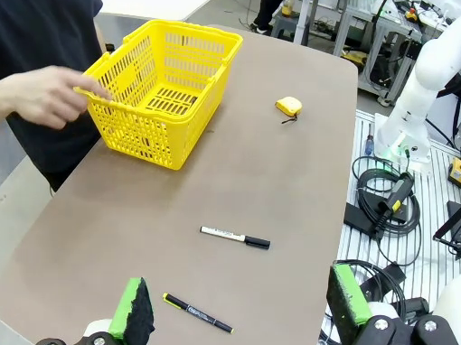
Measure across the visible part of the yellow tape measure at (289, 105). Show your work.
True span ≈ 6.5 cm
Opposite edges: (280, 98), (299, 113)
Span in pixels = sqrt((299 - 280)^2 + (113 - 98)^2) = 24 px
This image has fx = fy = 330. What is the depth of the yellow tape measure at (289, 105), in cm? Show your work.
Depth = focal length * true span / span in pixels = 330 * 6.5 / 24 = 89.4 cm
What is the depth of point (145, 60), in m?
0.79
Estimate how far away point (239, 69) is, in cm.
98.3
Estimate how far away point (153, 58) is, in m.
0.82
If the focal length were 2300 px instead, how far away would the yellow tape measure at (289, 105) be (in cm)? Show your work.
Depth = focal length * true span / span in pixels = 2300 * 6.5 / 24 = 622.9 cm
